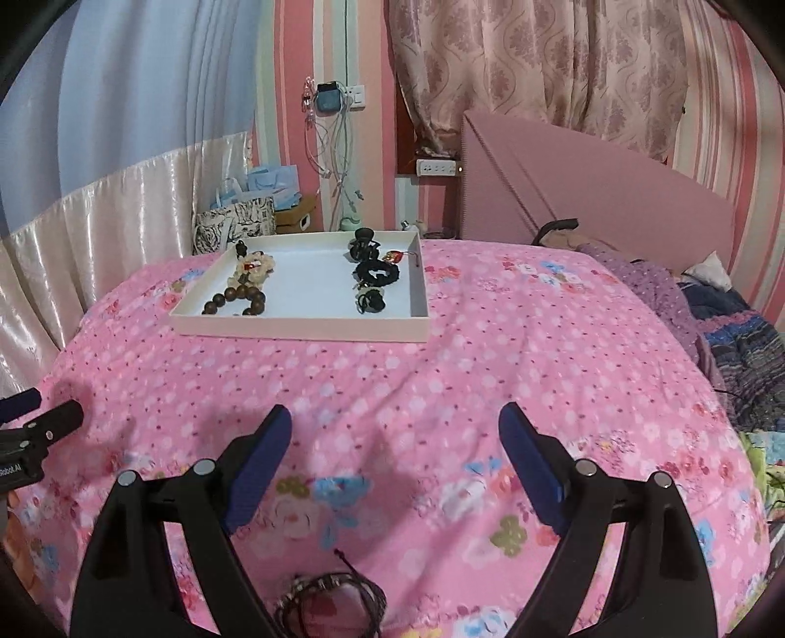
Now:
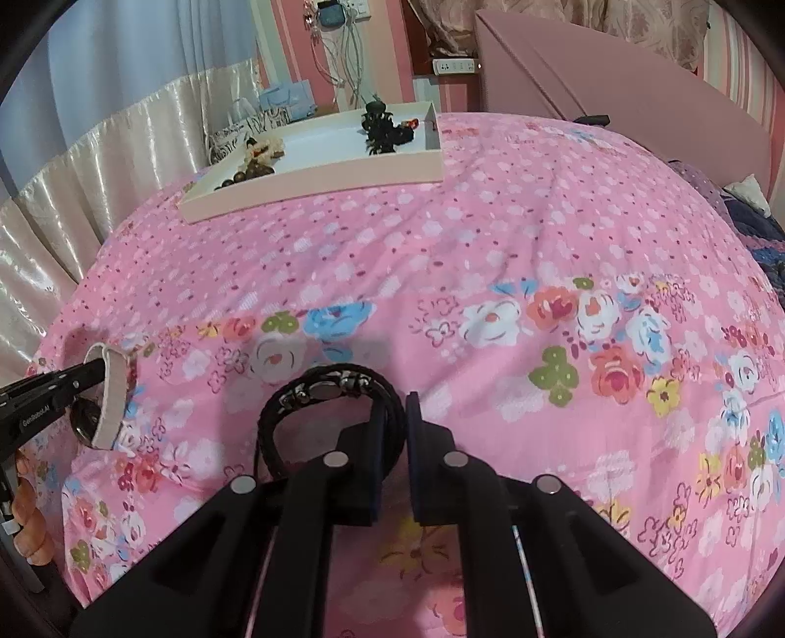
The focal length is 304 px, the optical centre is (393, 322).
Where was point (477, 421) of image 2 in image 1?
[454, 570]
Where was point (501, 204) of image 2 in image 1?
[477, 374]
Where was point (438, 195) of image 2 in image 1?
[423, 363]
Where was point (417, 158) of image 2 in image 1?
[405, 322]
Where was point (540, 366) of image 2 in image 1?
[498, 531]
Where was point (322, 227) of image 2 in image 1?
[318, 387]
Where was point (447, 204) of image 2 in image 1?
[430, 376]
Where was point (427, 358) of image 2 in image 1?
[415, 526]
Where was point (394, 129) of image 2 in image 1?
[381, 265]
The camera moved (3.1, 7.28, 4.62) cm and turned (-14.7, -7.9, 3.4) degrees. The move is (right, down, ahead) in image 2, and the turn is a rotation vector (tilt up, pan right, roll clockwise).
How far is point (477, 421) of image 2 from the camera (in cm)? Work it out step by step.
Match in image 1: (454, 570)
Lens distortion: too large to triangulate
Estimated depth ≈ 12.7 cm
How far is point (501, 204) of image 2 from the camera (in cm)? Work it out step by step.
Match in image 1: (477, 374)
Lens distortion: too large to triangulate
Estimated depth ≈ 23.3 cm
